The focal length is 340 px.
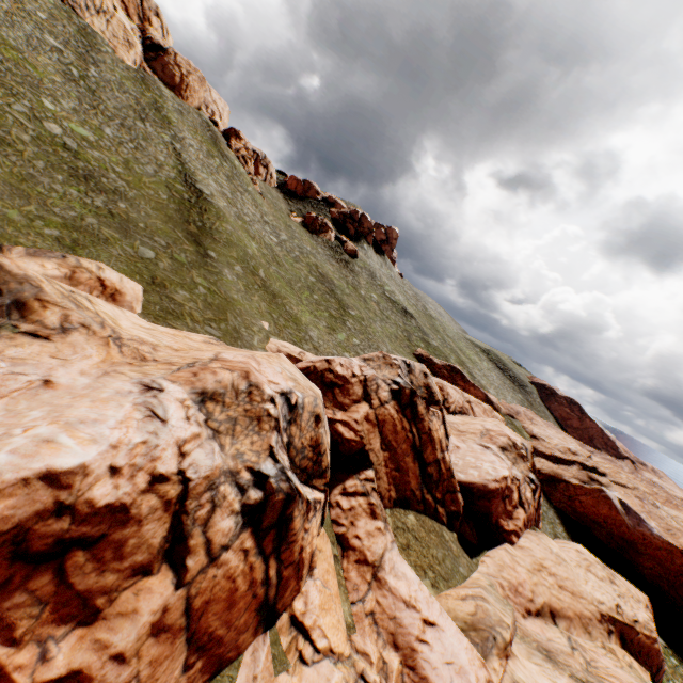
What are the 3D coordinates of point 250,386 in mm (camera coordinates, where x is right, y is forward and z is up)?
(-3707, 13875, -1843)

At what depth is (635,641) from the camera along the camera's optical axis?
82.0ft

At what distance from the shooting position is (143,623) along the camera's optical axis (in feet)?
27.8

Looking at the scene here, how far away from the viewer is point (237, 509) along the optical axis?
1093cm

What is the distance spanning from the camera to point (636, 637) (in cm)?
2505

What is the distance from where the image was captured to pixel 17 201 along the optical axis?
2045cm

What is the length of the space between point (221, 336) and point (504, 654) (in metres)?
24.2

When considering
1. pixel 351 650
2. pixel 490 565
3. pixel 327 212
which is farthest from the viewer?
pixel 327 212

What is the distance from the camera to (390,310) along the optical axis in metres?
60.5

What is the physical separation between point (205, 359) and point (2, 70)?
30.9 meters

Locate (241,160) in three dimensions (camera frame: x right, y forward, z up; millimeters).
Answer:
(-16372, 56031, 29679)

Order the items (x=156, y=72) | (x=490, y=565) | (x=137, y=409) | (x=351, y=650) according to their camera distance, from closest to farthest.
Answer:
(x=137, y=409)
(x=351, y=650)
(x=490, y=565)
(x=156, y=72)

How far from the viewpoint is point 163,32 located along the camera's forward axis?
66438 millimetres

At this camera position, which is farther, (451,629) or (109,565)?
(451,629)

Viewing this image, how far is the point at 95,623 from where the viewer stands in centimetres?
806

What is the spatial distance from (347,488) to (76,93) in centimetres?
4247

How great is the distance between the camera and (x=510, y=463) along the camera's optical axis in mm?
31938

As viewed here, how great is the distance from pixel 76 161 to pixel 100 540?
3006 cm

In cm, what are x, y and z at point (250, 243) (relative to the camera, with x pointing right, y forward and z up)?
(-1019, 3812, 1090)

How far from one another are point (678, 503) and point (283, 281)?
78.1 meters

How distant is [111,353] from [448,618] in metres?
20.1

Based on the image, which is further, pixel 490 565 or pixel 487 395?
pixel 487 395

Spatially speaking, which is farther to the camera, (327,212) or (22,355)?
(327,212)
